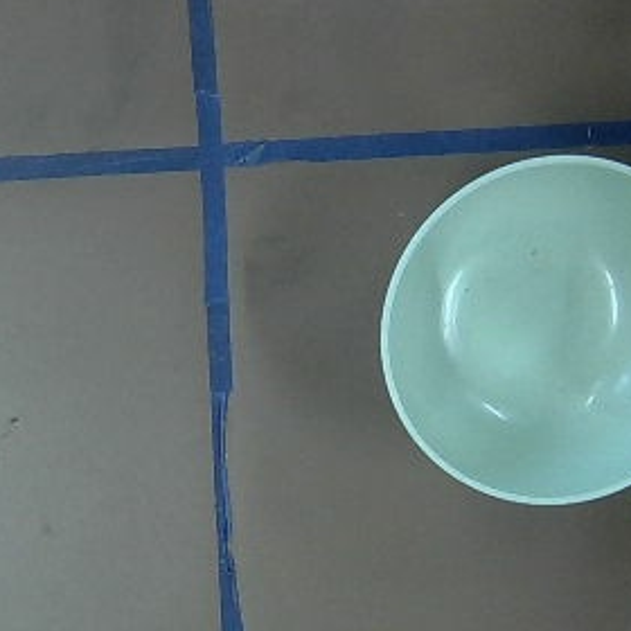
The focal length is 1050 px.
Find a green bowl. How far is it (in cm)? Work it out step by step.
Location: (560, 300)
Edges: (557, 156), (557, 503)
Size in the image = 503 − 156 = 347 px
Physical size ≈ 13.5 cm
Distance from the camera = focal length × physical size ÷ size in the image = 1050 × 13.5 ÷ 347 = 40.9 cm
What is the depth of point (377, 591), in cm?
48.1
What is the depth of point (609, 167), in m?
0.391
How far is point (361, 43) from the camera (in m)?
0.438
